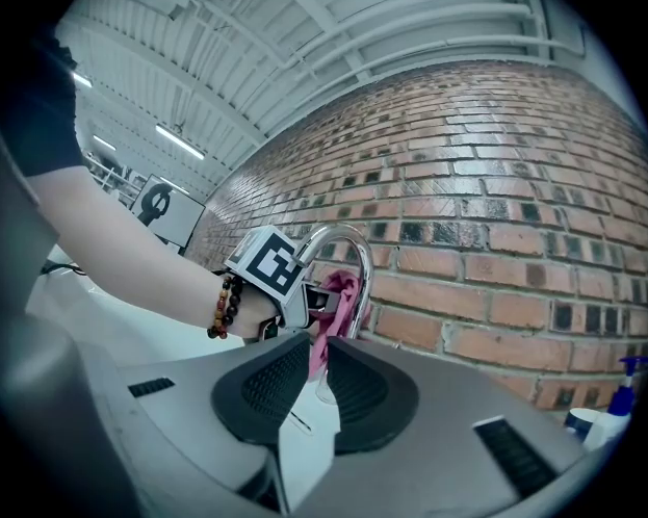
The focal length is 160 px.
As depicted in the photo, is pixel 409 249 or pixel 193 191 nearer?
pixel 409 249

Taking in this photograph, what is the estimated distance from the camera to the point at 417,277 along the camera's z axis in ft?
0.88

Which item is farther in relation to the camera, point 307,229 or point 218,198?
point 218,198

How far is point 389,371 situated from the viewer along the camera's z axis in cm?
6.0

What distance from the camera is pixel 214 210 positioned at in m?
1.83

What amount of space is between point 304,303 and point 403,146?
1.717ft

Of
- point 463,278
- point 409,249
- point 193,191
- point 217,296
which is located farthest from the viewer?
point 193,191

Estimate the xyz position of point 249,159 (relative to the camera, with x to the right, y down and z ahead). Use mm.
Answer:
(-1030, -1382, 1829)

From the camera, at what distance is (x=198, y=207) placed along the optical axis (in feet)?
7.58

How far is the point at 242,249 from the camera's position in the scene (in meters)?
0.17

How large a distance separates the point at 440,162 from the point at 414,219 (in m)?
0.19

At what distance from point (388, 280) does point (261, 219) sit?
0.66m

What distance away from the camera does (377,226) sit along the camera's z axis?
1.166 ft

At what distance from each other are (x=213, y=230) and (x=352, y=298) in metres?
1.64

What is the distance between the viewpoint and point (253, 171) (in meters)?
1.33

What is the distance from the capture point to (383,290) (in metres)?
0.29

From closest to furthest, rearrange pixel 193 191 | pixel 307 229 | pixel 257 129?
pixel 307 229, pixel 257 129, pixel 193 191

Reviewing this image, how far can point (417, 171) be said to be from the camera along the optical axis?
0.34m

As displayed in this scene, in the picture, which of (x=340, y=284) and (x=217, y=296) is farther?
(x=340, y=284)

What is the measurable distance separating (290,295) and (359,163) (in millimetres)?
495

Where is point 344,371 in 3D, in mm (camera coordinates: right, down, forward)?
(13, 69, 84)

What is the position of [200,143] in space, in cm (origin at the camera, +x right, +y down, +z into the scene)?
(-248.2, -235.3, 220.1)

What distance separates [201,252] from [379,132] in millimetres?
1823
